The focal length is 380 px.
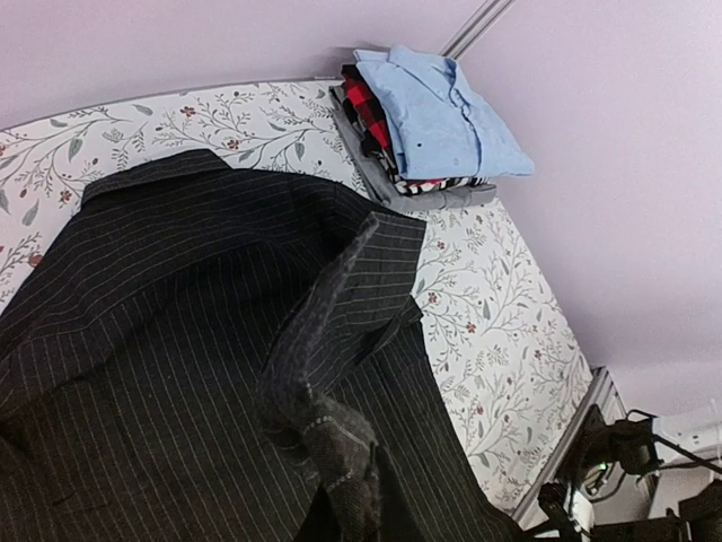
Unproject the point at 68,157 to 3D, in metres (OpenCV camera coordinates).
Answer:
(-0.309, -0.116, 0.320)

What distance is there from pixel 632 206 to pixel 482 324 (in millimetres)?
358

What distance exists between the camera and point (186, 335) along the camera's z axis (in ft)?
1.06

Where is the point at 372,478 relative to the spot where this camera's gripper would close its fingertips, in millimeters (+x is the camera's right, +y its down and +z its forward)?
(3, -6, -19)

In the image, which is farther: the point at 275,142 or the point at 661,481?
the point at 661,481

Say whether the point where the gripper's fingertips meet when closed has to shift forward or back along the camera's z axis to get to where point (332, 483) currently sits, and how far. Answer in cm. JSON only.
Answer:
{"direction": "back", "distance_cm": 2.1}

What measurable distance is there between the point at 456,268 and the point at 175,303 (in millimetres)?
385

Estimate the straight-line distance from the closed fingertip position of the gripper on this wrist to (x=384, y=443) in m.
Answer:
0.32

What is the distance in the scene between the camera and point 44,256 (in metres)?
0.26

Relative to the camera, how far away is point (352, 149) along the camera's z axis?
523 mm

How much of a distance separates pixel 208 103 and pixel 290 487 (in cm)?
45.1

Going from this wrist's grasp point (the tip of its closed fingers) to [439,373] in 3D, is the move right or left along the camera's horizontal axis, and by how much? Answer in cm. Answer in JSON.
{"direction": "right", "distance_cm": 10.1}

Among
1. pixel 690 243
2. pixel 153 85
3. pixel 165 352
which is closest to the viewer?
pixel 165 352

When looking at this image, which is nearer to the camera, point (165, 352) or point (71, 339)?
point (71, 339)

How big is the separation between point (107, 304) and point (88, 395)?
8.1 centimetres

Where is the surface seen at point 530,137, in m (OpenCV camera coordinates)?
(0.333, -0.247, 0.661)

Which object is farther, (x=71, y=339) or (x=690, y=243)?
(x=690, y=243)

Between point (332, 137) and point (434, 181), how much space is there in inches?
6.23

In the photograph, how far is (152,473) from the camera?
25.6 centimetres

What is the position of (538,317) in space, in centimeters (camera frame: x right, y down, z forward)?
(31.5, 9.0, 61.6)

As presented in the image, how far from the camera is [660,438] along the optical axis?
408mm

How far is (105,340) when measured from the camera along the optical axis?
0.26 metres

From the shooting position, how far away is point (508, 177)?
0.72 metres

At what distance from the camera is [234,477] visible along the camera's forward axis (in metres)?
0.29

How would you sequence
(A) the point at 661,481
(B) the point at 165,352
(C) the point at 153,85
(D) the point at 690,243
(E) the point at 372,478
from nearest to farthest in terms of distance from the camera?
(E) the point at 372,478 < (B) the point at 165,352 < (C) the point at 153,85 < (D) the point at 690,243 < (A) the point at 661,481

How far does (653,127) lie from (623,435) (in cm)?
50.3

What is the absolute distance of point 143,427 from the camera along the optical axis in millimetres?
266
